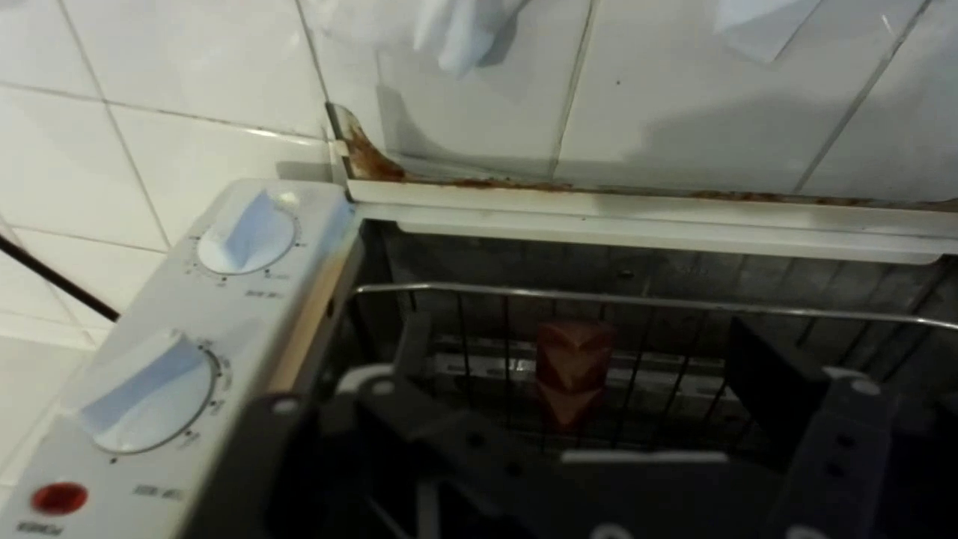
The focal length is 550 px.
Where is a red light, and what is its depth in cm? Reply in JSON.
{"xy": [60, 498], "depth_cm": 16.1}
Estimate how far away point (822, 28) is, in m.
0.197
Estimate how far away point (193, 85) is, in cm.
25.7
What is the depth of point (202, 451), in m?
0.169
